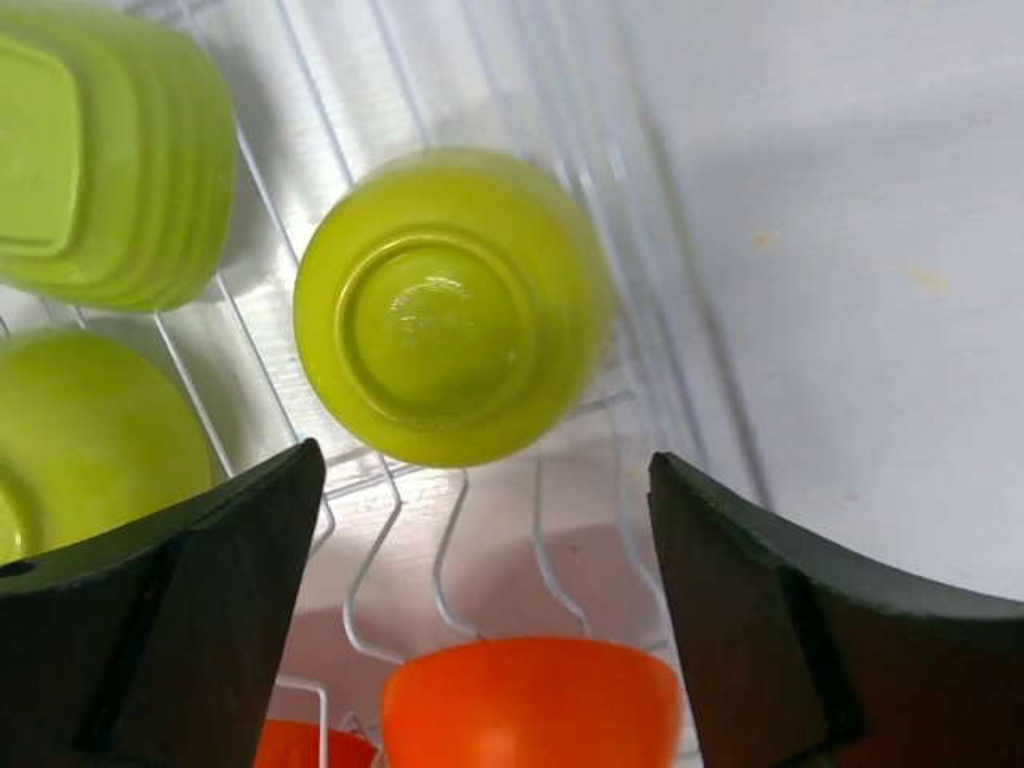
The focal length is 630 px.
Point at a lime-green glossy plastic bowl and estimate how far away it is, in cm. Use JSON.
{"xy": [116, 120], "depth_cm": 18.1}
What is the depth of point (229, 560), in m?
0.103
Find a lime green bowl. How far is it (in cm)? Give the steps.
Location: (453, 288)
Edges: (344, 199), (560, 415)
Size in pixels = sqrt((560 - 344)^2 + (415 - 199)^2) = 305 px
Physical size ≈ 9.1 cm
Depth = focal length * physical size / size in pixels = 630 * 9.1 / 305 = 18.8 cm
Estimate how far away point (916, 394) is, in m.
0.256
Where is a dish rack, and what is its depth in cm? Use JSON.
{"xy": [349, 84], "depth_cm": 23.4}
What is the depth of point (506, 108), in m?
0.235
